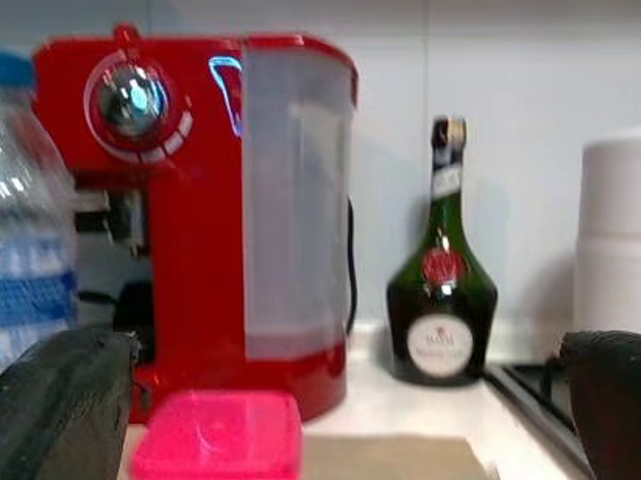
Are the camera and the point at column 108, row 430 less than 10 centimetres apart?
yes
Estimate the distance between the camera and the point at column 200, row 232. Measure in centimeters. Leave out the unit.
44.1
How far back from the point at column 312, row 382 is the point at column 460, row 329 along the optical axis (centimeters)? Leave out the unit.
7.9
